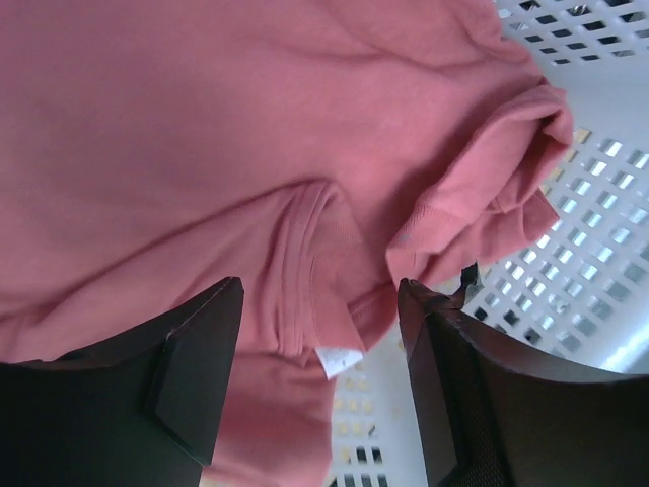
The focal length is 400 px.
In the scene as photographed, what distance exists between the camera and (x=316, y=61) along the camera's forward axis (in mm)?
159

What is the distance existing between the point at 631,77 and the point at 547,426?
0.181 meters

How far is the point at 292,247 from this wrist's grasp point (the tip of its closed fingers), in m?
0.040

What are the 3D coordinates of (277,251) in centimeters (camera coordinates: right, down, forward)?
(-2.2, 0.4, 18.4)

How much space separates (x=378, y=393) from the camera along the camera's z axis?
239mm

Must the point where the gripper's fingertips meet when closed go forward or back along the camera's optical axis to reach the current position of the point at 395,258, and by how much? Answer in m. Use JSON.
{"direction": "forward", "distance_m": 0.036}

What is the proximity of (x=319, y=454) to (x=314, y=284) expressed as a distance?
0.082m

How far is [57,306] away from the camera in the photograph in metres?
0.171

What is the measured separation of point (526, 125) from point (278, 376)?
0.173 m

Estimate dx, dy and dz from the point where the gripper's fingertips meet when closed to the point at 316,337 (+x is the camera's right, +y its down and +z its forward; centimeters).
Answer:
(-0.2, 3.2, 6.1)

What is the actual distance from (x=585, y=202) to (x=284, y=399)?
0.582ft

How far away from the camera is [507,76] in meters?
0.177

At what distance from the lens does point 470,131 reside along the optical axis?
0.586 feet

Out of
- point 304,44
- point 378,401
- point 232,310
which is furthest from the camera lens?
point 378,401

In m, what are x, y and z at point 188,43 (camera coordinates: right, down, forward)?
(-0.048, -0.069, 0.136)

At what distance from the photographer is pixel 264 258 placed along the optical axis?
0.187m

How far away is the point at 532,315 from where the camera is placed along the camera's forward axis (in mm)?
198

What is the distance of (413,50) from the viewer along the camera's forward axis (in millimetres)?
167

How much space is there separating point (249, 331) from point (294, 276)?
3.8 centimetres

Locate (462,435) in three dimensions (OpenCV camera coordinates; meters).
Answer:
(0.029, 0.041, 0.085)

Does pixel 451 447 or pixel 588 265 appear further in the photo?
pixel 588 265

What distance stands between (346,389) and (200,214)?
0.432 feet

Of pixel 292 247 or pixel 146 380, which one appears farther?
pixel 292 247

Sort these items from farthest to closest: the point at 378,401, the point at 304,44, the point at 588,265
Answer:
the point at 378,401 > the point at 588,265 > the point at 304,44

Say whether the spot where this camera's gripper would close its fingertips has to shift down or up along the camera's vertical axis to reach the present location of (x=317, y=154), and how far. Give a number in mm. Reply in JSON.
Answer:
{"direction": "up", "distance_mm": 57}

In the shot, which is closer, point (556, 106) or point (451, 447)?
point (451, 447)

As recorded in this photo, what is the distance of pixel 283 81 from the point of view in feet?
0.517
